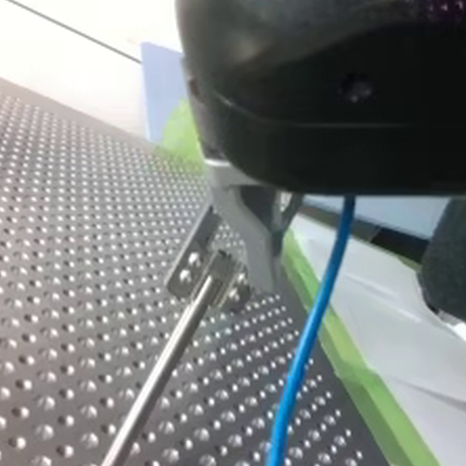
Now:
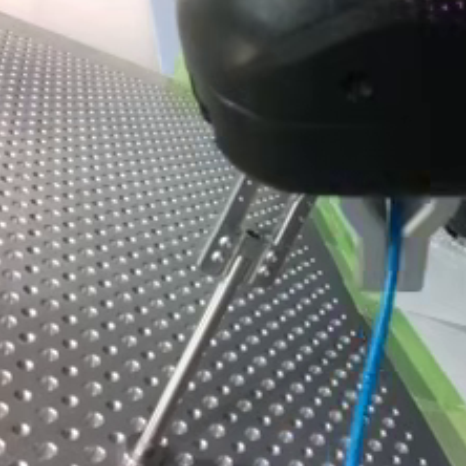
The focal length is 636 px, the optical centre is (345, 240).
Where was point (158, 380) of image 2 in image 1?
[115, 428]
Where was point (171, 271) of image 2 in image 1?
[139, 321]
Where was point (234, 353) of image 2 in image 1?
[200, 406]
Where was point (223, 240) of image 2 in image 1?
[193, 257]
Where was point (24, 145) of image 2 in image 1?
out of view
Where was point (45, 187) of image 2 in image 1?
[14, 232]
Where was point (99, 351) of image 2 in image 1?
[54, 395]
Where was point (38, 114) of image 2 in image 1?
[16, 165]
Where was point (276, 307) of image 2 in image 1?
[248, 364]
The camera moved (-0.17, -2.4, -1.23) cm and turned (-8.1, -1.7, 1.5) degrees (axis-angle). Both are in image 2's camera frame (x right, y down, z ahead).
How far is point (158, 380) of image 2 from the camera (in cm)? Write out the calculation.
Match in image 1: (115, 428)
Lens distortion: small
With the camera's turn undone = (115, 428) rotated by (8.1, 1.7, -1.5) degrees = (147, 338)
Shift in y = 338 - 380 = -42 px
Pixels from centre = 338 - 240 = 98 px
Depth = (focal length * move down - pixels from centre * move ahead) / shift = (636 * (-2.4) - 98 * (-1.23)) / (-42) = (-1526.4 - (-120.54)) / (-42) = -1405.86 / (-42) = 33.5 cm
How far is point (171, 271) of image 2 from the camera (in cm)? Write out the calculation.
Match in image 1: (139, 321)
Lens distortion: small
With the camera's turn undone = (139, 321) rotated by (8.1, 1.7, -1.5) degrees = (162, 235)
Shift in y = 235 - 271 = -36 px
Pixels from centre = 235 - 240 = -5 px
Depth = (focal length * move down - pixels from centre * move ahead) / shift = (636 * (-2.4) - (-5) * (-1.23)) / (-36) = (-1526.4 - 6.15) / (-36) = -1532.55 / (-36) = 42.6 cm
